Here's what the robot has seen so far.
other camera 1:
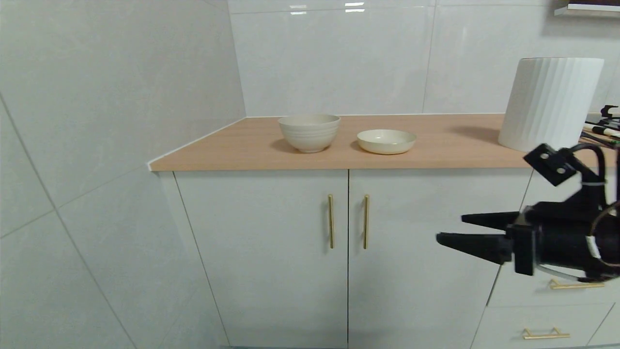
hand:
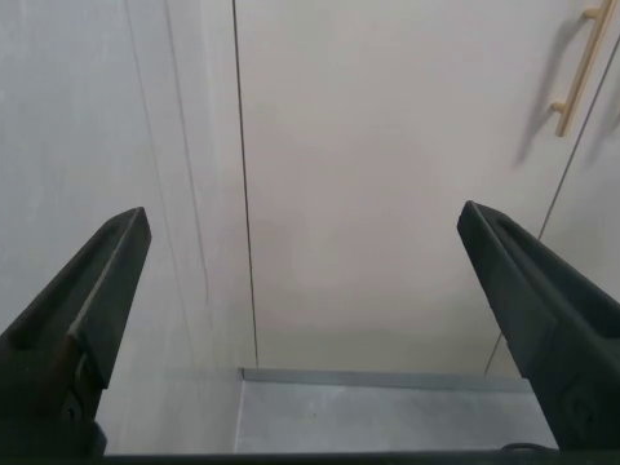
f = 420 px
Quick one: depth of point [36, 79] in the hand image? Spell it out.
Seventeen centimetres
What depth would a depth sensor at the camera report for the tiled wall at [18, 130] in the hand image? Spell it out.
Sixteen centimetres
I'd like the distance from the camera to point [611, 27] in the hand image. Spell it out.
Forty-six centimetres
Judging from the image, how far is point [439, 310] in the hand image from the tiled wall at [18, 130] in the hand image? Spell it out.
Sixty-three centimetres
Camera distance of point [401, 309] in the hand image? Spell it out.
Sixty-seven centimetres
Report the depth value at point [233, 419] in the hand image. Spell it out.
Sixty-nine centimetres
